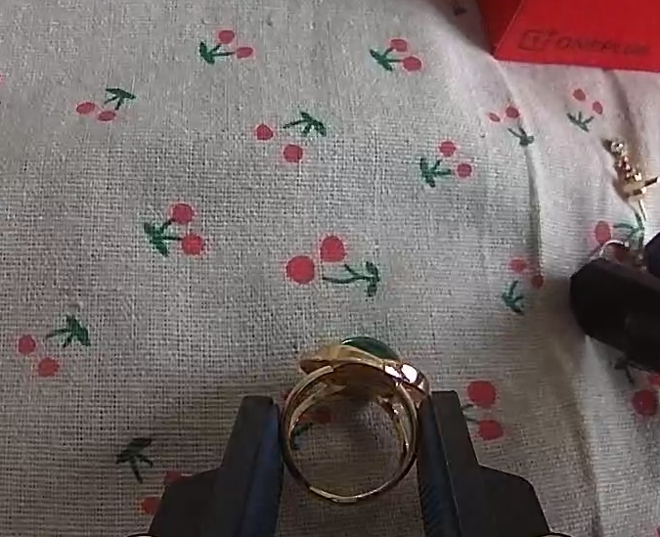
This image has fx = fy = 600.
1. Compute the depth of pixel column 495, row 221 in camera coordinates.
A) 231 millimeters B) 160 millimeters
B
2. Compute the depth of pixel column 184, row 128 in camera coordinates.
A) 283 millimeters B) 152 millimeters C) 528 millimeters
B
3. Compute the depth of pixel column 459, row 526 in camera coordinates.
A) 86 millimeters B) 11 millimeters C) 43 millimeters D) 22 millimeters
A
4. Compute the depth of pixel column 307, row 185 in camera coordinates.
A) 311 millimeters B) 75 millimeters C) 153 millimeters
C
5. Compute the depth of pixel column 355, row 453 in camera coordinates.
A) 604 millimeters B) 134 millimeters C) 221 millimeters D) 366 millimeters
B
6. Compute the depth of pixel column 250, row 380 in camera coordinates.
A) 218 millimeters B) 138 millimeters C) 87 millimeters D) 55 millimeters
B
